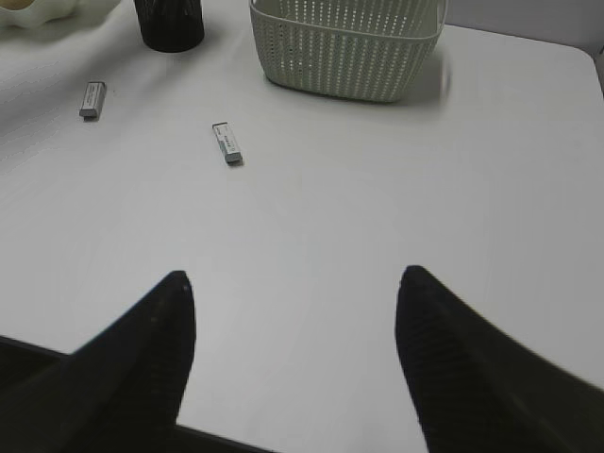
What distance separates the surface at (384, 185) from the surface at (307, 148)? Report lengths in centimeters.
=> Roughly 9.0 cm.
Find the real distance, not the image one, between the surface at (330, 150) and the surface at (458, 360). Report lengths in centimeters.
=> Roughly 40.8 cm.
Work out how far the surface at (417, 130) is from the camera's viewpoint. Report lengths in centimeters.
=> Roughly 51.0 cm.
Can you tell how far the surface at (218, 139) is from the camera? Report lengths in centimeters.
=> Roughly 47.1 cm.
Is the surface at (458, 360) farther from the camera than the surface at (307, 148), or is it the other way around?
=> The surface at (307, 148).
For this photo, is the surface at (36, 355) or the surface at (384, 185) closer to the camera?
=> The surface at (36, 355).
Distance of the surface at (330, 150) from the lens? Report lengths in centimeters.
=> Roughly 48.2 cm.
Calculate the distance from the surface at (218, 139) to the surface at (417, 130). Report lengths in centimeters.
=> Roughly 21.6 cm.
